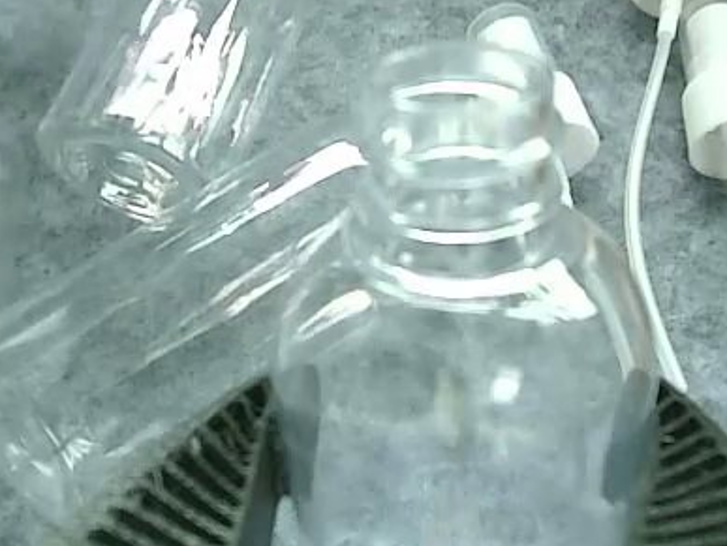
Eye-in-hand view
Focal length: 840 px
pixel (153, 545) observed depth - 92 mm
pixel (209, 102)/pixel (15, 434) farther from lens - pixel (209, 102)
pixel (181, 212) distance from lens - 203 mm
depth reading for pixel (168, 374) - 185 mm
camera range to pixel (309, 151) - 208 mm
